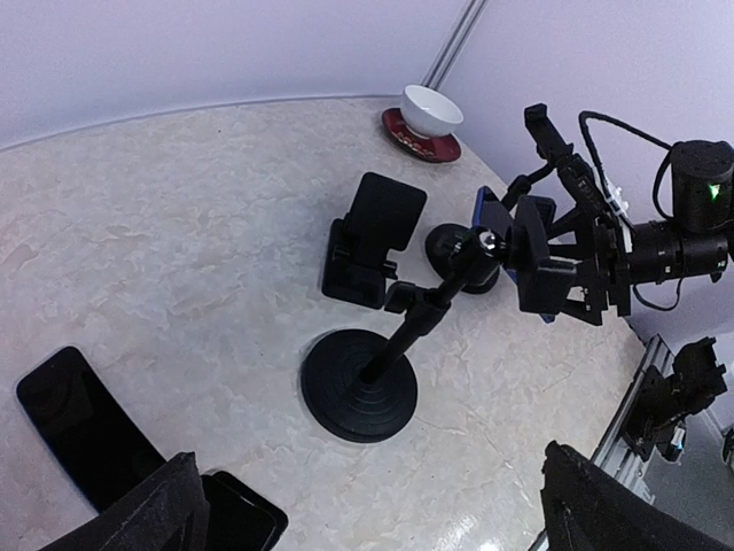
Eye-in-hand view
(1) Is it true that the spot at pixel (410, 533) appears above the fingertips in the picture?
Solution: No.
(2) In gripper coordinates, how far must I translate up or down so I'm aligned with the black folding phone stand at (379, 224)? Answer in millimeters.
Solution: The gripper should go 44 mm down.
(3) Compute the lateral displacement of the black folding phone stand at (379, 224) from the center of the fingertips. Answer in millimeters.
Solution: 11 mm to the right, roughly.
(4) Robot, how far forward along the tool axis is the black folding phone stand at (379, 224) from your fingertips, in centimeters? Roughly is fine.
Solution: Something like 32 cm.
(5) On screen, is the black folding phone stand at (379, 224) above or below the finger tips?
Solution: In the 2D image, the black folding phone stand at (379, 224) is above the finger tips.
